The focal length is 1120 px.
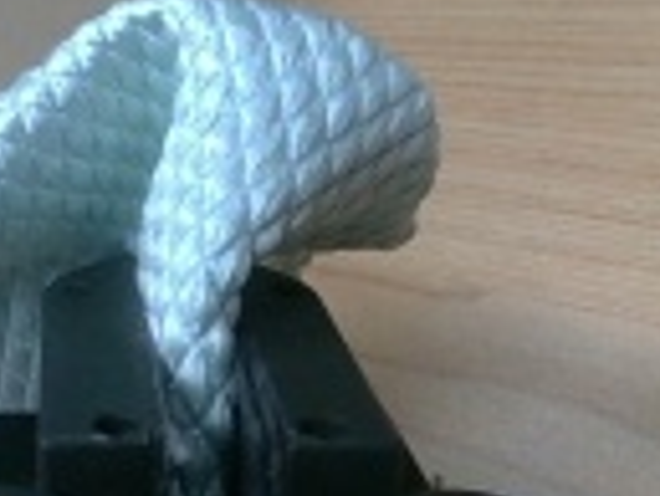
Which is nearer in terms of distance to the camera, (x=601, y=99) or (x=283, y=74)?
(x=283, y=74)

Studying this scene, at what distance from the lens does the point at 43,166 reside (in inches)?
3.78

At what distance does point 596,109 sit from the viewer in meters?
0.22

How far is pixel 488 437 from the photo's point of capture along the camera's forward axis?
0.602 feet

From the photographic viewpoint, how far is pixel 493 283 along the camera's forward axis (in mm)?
201

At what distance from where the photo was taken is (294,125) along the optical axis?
3.84 inches

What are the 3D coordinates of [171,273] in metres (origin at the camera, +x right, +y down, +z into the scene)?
(-0.014, 0.002, 0.095)

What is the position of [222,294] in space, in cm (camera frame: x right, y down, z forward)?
(-0.9, 0.4, 9.4)

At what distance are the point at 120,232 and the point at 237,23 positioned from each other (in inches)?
0.87

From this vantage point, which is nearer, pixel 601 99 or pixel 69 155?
pixel 69 155

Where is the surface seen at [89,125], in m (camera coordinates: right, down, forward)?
(-0.021, -0.011, 0.097)

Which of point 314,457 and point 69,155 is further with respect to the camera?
point 69,155

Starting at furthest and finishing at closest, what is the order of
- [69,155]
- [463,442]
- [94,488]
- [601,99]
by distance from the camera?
[601,99] > [463,442] > [69,155] > [94,488]

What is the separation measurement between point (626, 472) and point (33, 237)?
4.24 inches

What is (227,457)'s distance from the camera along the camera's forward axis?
0.09 m

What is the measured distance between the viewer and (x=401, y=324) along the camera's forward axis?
0.659ft

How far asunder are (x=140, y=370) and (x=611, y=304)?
123 mm

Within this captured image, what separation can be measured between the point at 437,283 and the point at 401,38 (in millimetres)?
65

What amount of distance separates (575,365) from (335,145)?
0.10 m

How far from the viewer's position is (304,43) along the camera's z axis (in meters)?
0.10

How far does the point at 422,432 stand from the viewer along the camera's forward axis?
0.612 feet

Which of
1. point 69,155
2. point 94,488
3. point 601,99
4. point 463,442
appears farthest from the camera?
point 601,99
